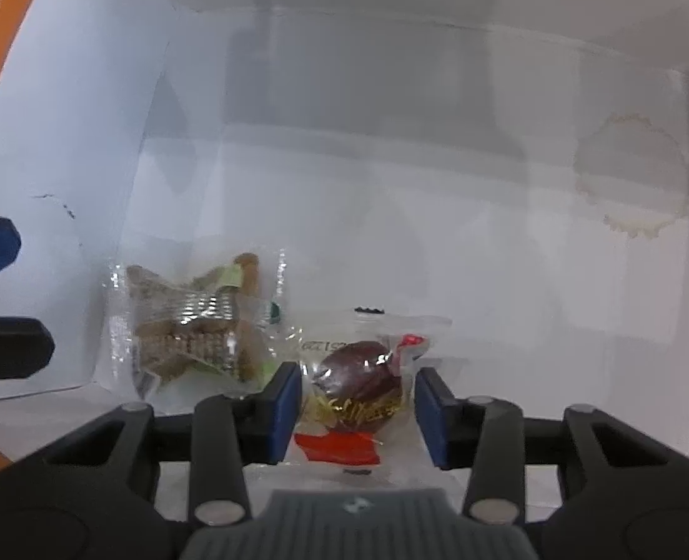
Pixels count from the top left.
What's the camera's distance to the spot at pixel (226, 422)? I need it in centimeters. Depth: 8.6 cm.
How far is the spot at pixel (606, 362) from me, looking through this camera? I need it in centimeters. 17.1 cm.
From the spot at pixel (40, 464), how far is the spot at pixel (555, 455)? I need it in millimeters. 97 mm
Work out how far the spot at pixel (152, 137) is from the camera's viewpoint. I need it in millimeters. The depth is 220 mm.
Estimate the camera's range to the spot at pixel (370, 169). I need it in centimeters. Roughly 19.7 cm from the viewpoint.
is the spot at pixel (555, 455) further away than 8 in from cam Nope.
